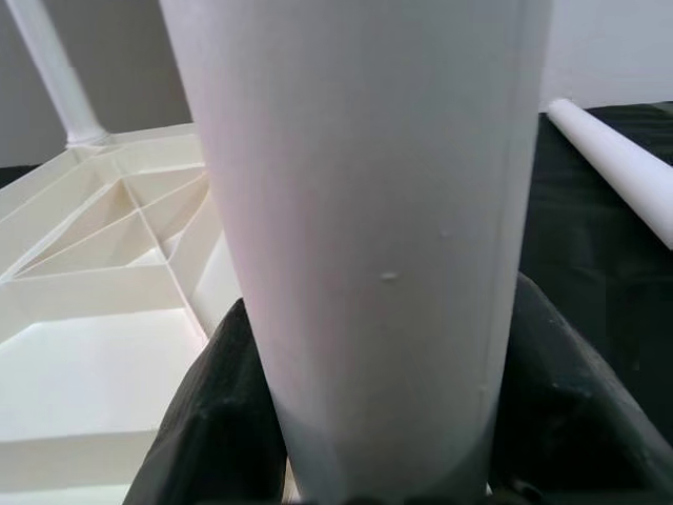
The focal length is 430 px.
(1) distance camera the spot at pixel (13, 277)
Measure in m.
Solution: around 0.266 m
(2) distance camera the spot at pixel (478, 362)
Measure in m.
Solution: around 0.055 m
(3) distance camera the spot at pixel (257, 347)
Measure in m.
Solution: around 0.067 m
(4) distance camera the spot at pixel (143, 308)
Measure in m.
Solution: around 0.254 m
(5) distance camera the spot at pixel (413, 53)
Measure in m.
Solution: around 0.044 m
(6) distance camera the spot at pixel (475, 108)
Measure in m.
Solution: around 0.049 m
